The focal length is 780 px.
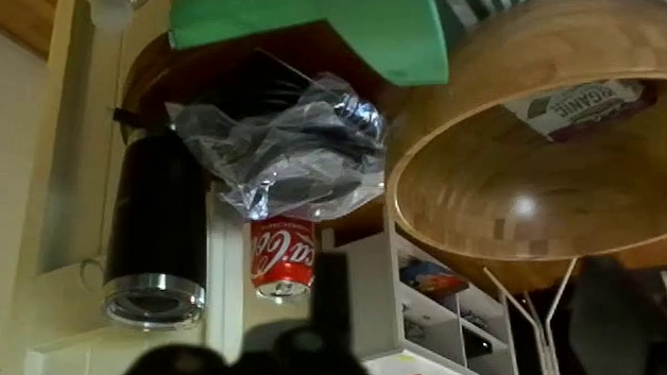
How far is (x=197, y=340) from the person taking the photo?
0.700 metres

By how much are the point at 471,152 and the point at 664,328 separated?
53.7cm

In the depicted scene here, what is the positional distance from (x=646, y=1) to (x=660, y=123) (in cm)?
16.5

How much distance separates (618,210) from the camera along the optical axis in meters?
0.667

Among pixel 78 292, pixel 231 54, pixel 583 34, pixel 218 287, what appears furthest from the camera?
pixel 78 292

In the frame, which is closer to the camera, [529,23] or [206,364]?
[206,364]

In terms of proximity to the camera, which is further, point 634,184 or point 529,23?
point 634,184

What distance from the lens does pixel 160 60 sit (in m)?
0.653

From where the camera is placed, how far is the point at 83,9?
1062mm

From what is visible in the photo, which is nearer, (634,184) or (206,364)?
(206,364)

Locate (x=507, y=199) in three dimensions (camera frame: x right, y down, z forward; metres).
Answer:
(0.152, 0.011, 0.686)

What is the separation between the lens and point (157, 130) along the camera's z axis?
686 millimetres

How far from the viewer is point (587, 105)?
636 mm

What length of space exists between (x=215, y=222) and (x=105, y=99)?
0.359 metres

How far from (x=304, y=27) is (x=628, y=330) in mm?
507

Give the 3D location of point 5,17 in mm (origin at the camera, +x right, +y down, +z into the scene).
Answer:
(-873, -452, 2077)

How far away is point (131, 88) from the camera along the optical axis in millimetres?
683

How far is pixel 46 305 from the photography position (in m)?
0.814

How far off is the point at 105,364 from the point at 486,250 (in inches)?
15.29

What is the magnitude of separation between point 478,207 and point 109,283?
321 mm

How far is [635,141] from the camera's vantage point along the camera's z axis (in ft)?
2.164

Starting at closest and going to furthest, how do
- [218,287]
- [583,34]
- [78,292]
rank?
[583,34]
[218,287]
[78,292]

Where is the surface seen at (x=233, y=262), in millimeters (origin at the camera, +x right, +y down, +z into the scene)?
(-96, 72, 739)
